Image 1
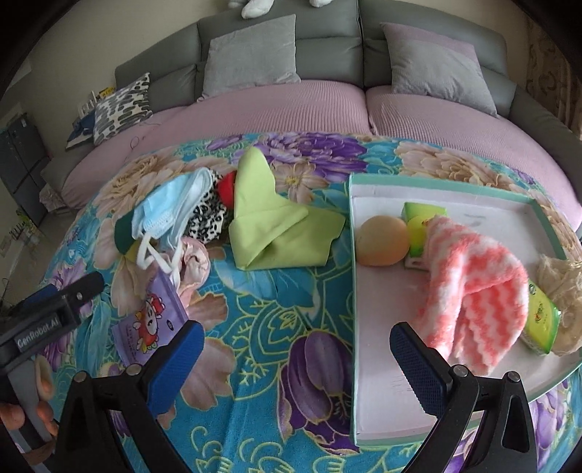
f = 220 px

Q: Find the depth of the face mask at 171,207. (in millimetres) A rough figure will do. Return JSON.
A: {"value_mm": 177}
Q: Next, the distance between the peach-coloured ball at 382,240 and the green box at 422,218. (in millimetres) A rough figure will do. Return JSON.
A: {"value_mm": 49}
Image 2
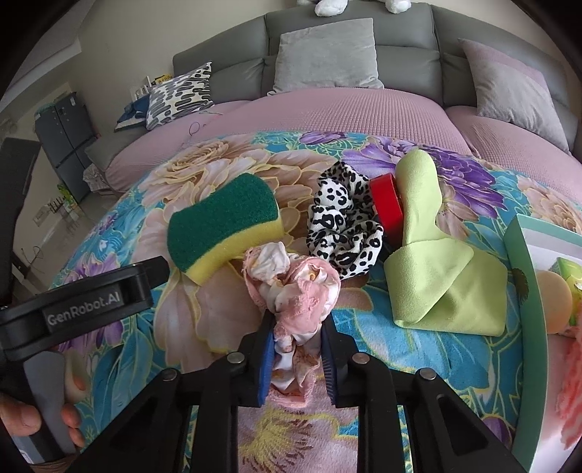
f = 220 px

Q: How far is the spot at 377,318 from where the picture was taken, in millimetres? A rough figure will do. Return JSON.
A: {"value_mm": 126}
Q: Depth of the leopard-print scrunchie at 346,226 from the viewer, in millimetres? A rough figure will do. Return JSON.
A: {"value_mm": 146}
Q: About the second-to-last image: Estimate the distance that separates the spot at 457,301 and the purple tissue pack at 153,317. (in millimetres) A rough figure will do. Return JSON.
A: {"value_mm": 215}
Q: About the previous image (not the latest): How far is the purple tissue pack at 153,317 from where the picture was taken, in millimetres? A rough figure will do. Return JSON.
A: {"value_mm": 150}
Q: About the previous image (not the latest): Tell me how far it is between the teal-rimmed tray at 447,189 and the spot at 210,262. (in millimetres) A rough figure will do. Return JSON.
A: {"value_mm": 264}
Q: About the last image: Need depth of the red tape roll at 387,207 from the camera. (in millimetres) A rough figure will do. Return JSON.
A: {"value_mm": 126}
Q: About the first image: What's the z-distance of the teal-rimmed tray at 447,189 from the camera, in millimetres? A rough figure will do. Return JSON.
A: {"value_mm": 201}
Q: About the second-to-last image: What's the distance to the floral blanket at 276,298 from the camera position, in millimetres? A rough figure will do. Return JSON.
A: {"value_mm": 183}
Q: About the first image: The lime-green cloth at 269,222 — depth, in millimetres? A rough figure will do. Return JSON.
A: {"value_mm": 210}
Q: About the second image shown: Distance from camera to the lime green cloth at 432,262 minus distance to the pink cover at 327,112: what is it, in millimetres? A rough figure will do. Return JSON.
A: {"value_mm": -271}
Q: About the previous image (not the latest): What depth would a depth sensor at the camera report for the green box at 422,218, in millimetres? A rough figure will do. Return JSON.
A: {"value_mm": 176}
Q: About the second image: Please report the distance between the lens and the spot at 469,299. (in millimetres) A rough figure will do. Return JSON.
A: {"value_mm": 108}
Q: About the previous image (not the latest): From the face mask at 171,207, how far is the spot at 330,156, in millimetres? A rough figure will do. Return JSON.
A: {"value_mm": 221}
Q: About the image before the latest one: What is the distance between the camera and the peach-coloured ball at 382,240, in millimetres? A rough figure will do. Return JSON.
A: {"value_mm": 170}
